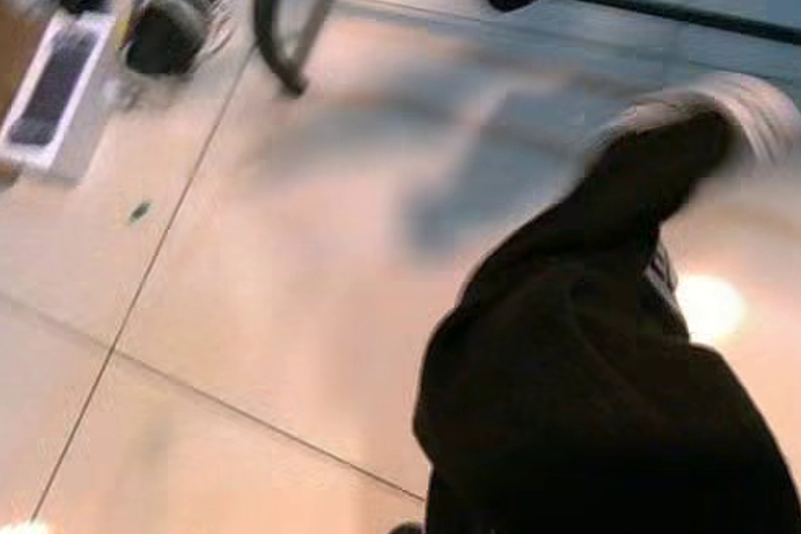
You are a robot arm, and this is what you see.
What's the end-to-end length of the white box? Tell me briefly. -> I make the white box about 243 mm.
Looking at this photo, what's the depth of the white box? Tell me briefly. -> It's 909 mm away.
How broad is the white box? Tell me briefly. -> 126 mm, roughly.
